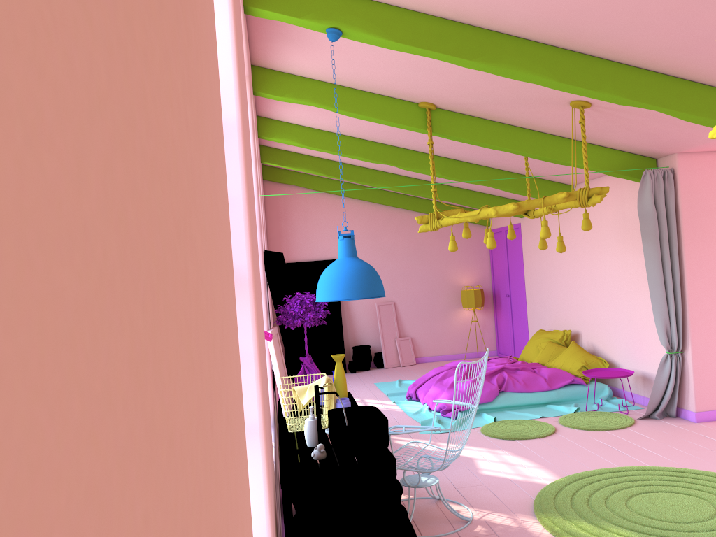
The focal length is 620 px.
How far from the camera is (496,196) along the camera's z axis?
1077cm

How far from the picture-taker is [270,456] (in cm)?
290

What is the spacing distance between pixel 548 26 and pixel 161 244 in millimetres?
4662

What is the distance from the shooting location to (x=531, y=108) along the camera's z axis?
6.17 metres

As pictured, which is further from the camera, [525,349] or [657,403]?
[525,349]

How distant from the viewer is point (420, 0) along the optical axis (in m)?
4.43

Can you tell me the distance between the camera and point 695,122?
198 inches

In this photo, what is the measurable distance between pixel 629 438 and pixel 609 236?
115 inches

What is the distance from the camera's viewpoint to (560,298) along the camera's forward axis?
971 cm

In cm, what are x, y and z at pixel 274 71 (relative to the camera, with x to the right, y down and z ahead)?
(-87, -213, 647)

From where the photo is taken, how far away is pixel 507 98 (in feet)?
19.8

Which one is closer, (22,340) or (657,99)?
(22,340)

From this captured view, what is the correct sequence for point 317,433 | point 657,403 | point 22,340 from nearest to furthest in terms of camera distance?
point 22,340 < point 317,433 < point 657,403

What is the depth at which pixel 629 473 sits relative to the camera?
5151mm

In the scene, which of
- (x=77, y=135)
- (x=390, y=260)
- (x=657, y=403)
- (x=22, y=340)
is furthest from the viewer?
(x=390, y=260)

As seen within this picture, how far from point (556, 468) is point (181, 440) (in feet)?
18.7

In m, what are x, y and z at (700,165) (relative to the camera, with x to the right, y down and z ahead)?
(3.74, -1.20, 6.75)

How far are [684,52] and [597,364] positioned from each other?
4791 millimetres

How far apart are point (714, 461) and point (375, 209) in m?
8.03

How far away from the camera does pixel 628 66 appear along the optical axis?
4.83 metres

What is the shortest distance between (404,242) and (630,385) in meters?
5.58

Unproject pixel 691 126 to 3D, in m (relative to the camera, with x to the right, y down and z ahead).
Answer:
(3.16, -1.41, 5.88)
